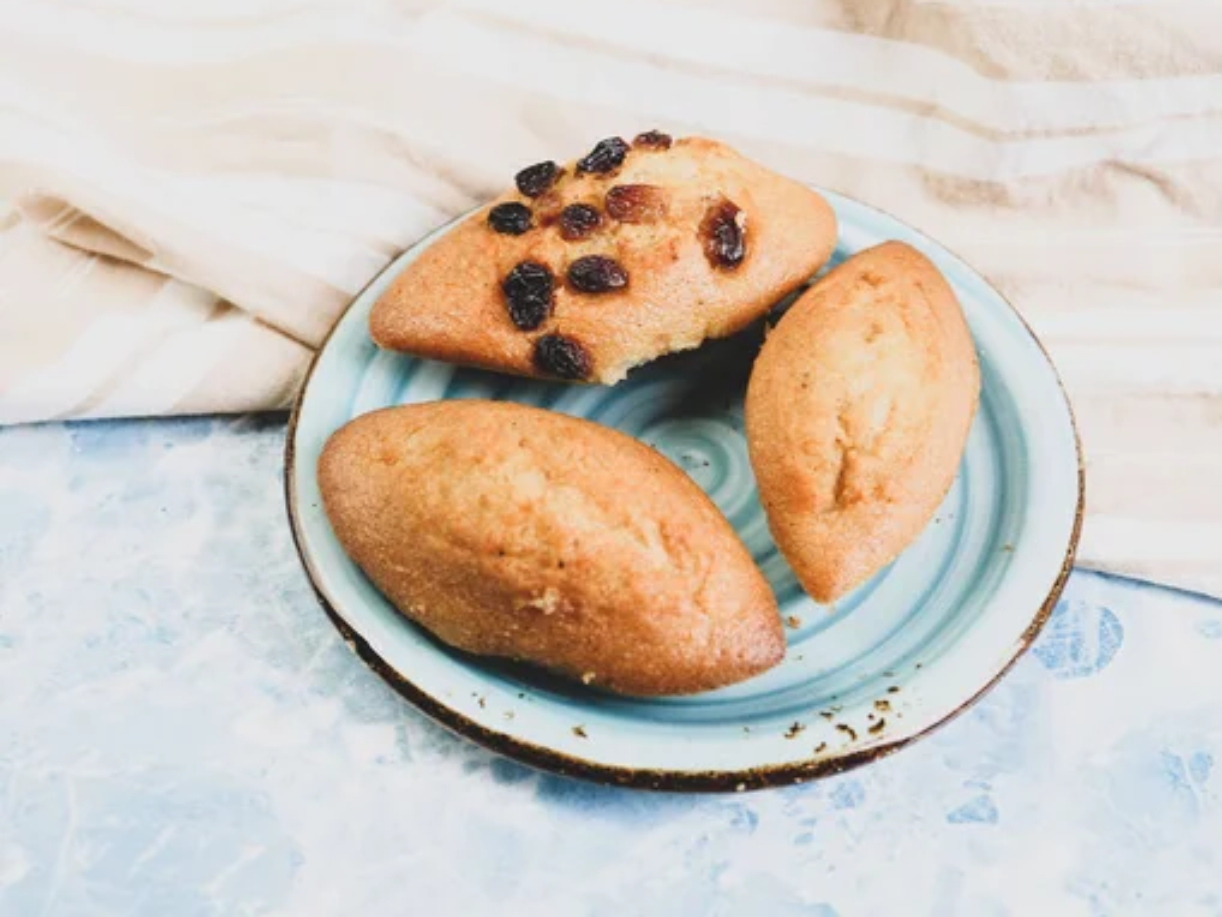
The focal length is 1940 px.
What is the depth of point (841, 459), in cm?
46.3
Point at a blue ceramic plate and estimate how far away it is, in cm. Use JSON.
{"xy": [834, 649], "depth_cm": 45.9}
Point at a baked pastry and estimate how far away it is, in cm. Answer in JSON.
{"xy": [550, 546], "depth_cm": 43.5}
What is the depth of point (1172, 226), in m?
0.582
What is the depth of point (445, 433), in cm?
45.9
